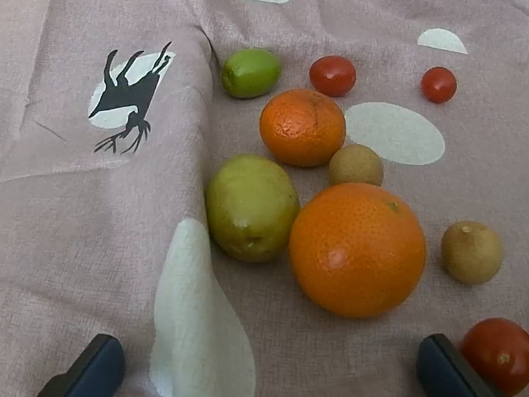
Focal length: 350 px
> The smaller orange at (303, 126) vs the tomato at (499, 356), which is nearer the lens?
tomato
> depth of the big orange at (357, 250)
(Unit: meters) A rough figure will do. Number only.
0.09
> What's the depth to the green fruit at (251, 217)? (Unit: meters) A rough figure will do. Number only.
0.11
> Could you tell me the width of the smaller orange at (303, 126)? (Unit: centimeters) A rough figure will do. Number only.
4
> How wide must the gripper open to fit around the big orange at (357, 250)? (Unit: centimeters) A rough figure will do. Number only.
4
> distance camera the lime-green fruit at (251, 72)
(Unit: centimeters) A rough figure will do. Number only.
20
